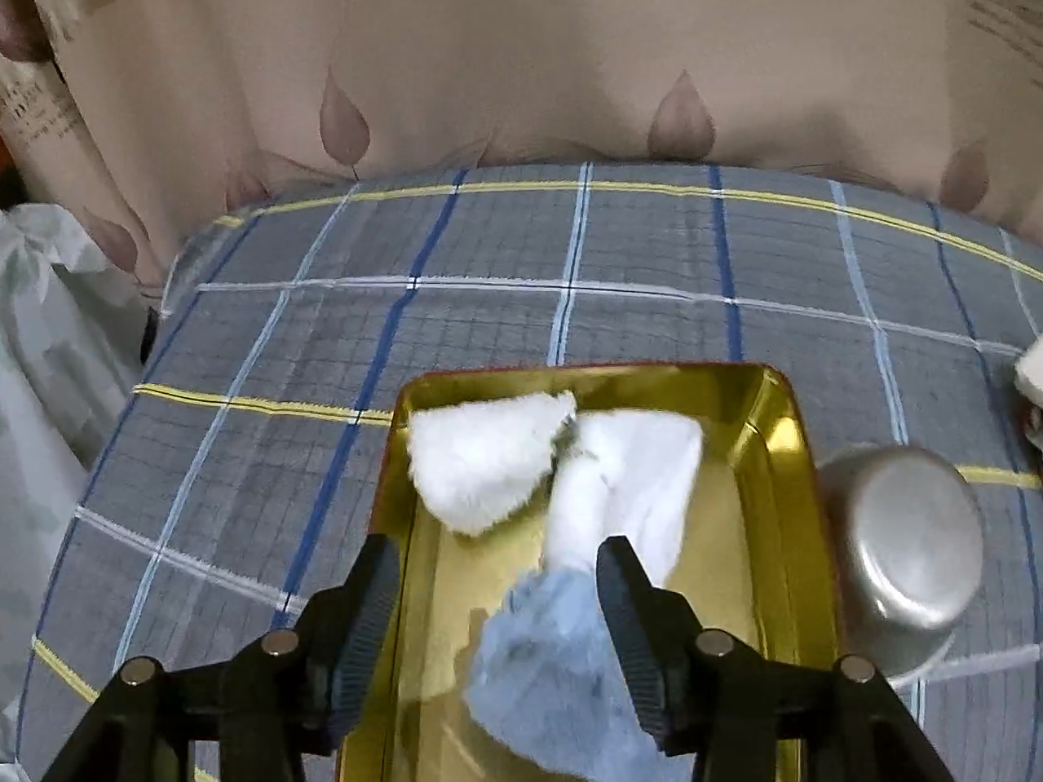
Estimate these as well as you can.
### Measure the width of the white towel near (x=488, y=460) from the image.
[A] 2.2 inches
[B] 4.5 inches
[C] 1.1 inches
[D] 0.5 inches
A

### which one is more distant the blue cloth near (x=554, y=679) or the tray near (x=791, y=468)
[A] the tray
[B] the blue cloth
A

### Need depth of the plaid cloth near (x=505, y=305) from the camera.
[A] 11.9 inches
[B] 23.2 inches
A

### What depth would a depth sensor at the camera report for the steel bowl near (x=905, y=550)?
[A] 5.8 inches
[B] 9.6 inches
A

